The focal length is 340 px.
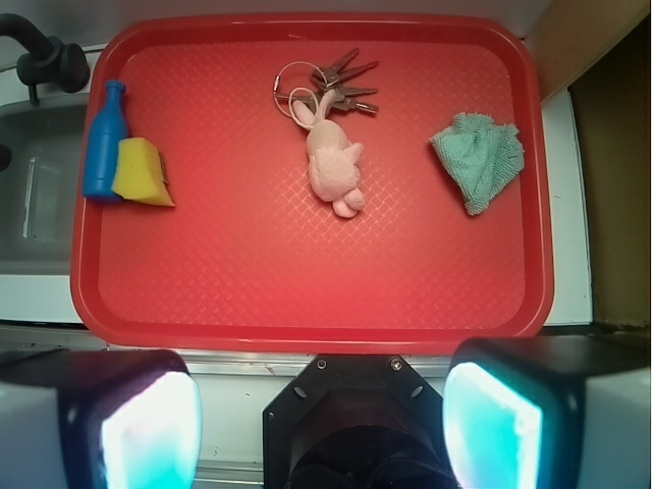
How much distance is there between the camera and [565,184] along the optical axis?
30.0cm

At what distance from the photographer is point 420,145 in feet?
0.994

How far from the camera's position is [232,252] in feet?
0.967

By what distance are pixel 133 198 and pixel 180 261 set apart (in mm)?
66

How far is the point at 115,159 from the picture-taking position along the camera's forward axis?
0.279 m

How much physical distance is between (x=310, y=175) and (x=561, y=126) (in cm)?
25.0

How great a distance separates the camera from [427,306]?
0.289 meters

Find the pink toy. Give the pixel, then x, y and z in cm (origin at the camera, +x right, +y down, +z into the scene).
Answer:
(336, 168), at (2.2, -6.7, 27.7)

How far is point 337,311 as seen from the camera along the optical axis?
28.9 cm

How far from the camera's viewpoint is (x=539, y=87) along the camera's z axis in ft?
0.990

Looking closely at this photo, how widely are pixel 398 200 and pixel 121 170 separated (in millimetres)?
240

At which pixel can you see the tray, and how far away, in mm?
(306,295), 291 mm

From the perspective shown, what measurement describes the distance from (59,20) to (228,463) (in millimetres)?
445

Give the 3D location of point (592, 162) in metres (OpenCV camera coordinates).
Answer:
(0.262, -0.081, 0.290)

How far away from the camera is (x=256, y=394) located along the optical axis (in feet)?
0.939

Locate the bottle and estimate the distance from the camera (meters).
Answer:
(103,143), 0.277 meters

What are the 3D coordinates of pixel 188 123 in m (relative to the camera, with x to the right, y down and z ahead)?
(-0.112, -0.116, 0.306)
